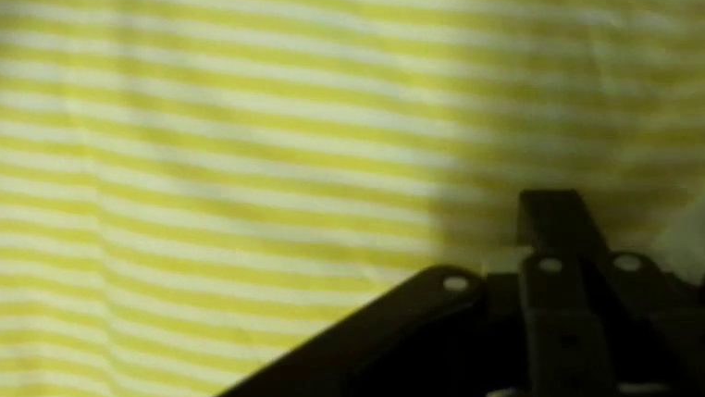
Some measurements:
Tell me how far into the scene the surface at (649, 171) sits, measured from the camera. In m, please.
0.148
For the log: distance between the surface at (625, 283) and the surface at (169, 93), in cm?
11.5
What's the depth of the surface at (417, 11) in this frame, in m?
0.155
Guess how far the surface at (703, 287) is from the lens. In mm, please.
119
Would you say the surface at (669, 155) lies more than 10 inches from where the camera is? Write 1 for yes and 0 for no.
0
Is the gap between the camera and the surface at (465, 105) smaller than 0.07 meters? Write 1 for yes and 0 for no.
0
